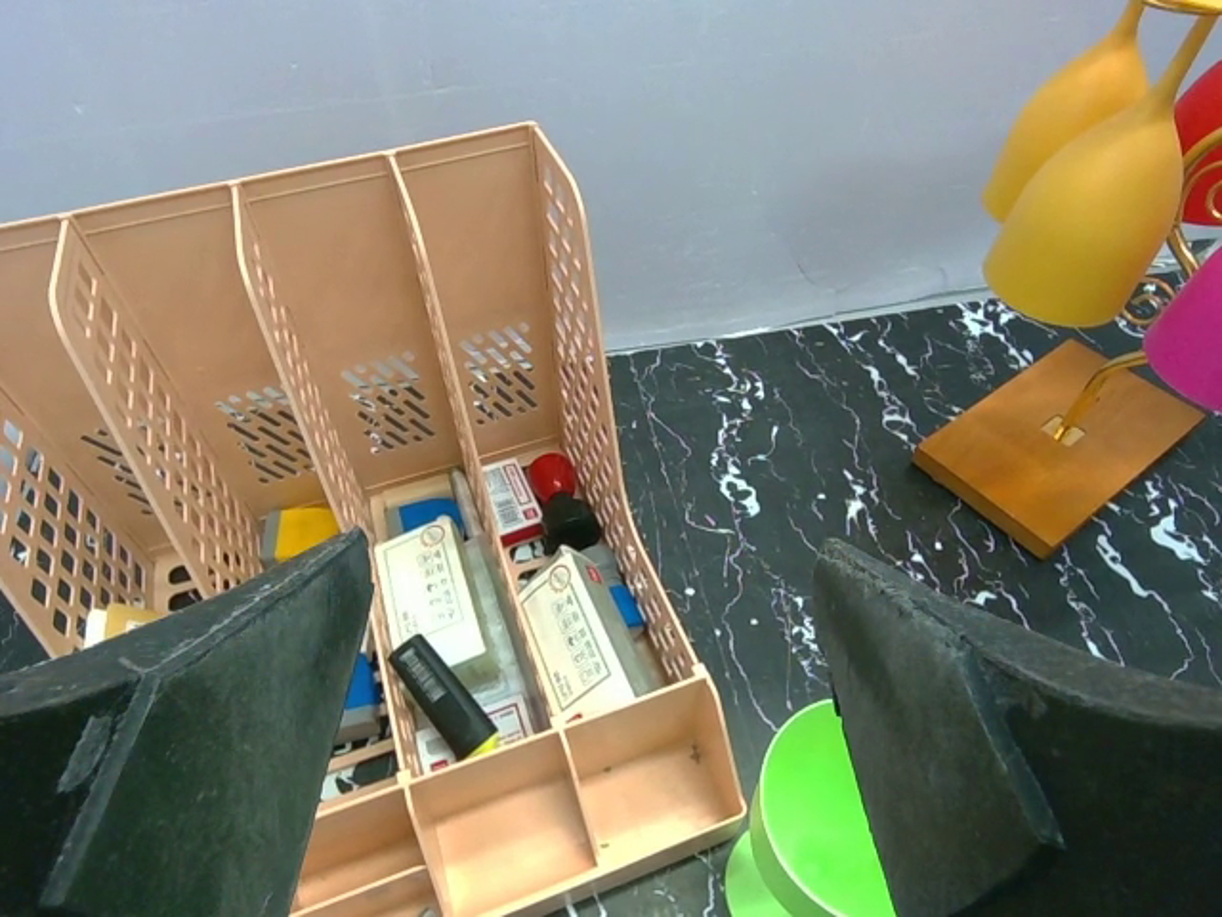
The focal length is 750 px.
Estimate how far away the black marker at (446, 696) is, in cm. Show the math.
Actual size: about 2.7 cm
Opposite edges: (424, 713), (463, 685)
Apparent size = sqrt((463 - 424)^2 + (713 - 685)^2) = 48 px
Depth = focal length * actual size / apparent size = 750 * 2.7 / 48 = 42.2 cm
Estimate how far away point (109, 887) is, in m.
0.073
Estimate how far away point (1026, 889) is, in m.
0.075
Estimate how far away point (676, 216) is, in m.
0.640
